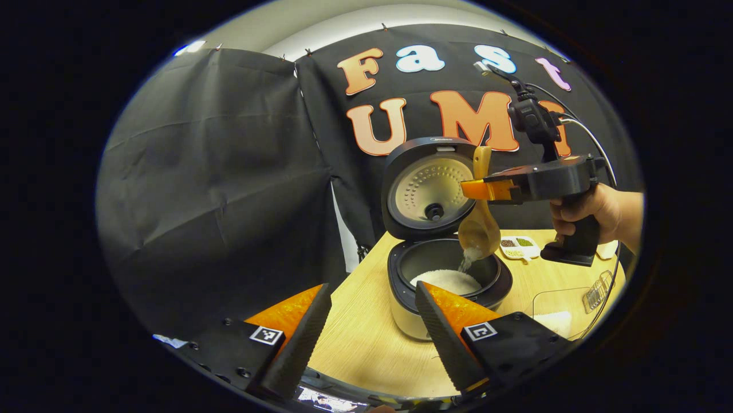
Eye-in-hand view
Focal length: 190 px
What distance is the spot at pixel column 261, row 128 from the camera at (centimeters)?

The camera is 62.8 cm from the spot at pixel column 261, row 128.

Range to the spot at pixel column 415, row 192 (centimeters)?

Around 34.6 cm.

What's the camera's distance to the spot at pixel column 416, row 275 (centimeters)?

Roughly 42.2 cm.

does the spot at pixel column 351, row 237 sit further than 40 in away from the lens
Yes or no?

Yes

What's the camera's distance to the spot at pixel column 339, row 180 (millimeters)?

Approximately 1038 mm.

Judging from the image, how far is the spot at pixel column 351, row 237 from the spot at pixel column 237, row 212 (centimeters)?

They're about 79.1 cm apart.

